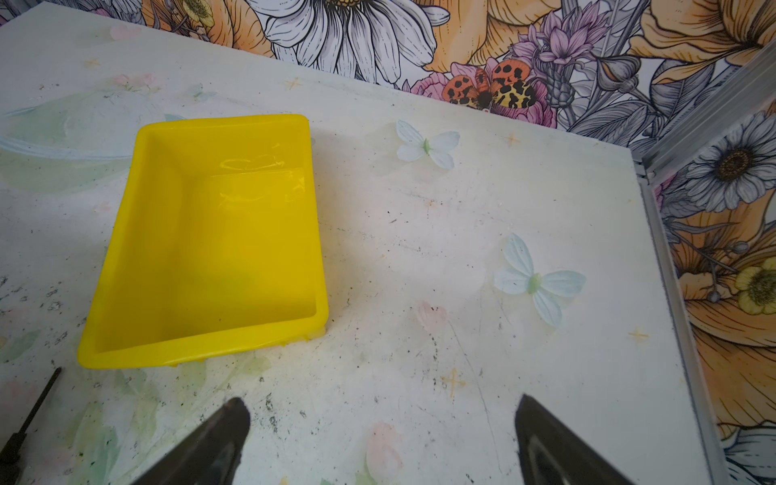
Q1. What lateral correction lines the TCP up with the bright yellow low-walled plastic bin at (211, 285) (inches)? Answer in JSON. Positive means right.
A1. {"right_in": -7.2}

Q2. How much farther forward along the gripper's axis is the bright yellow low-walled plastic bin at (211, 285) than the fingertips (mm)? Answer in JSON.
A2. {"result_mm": 192}

